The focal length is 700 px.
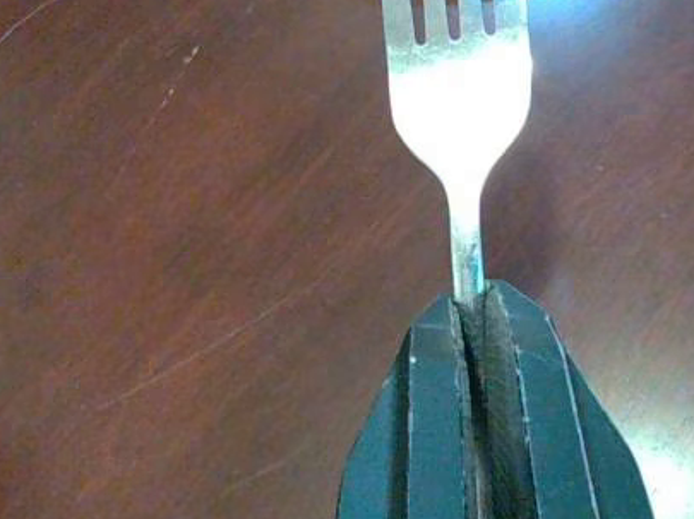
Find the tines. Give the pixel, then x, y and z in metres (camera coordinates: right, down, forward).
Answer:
(453, 71), at (0.018, -0.031, 0.112)

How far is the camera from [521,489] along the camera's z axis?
0.07m

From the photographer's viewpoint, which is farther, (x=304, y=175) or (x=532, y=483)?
(x=304, y=175)

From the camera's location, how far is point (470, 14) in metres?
0.11

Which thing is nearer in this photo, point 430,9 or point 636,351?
point 430,9

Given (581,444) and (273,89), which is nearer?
(581,444)

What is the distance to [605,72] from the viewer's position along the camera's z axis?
0.567 ft

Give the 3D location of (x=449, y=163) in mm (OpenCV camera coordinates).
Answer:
(17, -16, 111)

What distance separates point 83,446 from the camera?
7.24 inches

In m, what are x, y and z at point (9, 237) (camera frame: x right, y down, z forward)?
(-0.105, -0.007, 0.228)

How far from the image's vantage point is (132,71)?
243 millimetres

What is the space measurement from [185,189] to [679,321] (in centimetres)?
14.0

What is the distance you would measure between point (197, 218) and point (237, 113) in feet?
0.12

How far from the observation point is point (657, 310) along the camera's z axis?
0.471 feet

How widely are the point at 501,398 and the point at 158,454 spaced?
115mm

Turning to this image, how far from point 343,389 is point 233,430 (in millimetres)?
29

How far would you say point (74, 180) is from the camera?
229 millimetres

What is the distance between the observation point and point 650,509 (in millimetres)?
68
